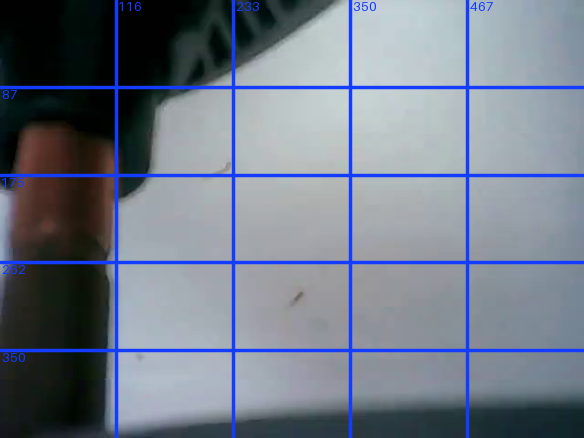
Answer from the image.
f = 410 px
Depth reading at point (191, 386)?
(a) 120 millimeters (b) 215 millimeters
(b) 215 millimeters
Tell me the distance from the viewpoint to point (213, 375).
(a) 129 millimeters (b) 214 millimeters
(b) 214 millimeters
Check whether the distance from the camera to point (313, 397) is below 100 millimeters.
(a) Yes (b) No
(b) No
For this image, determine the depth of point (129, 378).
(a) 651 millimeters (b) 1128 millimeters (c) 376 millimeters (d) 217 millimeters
(d) 217 millimeters
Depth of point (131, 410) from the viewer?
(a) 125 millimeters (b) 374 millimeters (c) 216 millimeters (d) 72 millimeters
(c) 216 millimeters
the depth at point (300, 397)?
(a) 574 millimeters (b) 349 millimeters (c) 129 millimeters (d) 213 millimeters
(d) 213 millimeters
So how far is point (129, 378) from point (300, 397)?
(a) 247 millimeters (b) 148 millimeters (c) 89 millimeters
(c) 89 millimeters
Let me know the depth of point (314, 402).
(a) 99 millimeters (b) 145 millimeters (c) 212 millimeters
(c) 212 millimeters
